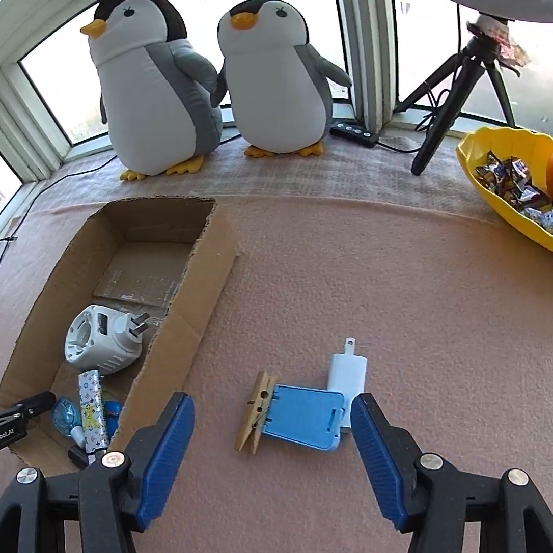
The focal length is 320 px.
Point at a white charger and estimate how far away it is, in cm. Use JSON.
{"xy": [349, 374], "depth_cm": 19.2}
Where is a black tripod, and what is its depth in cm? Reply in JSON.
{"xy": [458, 81], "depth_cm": 21.5}
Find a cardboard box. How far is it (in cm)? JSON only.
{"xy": [188, 330], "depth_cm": 23.5}
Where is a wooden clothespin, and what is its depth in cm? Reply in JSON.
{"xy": [254, 412], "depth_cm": 21.0}
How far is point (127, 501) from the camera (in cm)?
6.1
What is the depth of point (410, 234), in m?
0.274
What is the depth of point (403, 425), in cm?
19.9
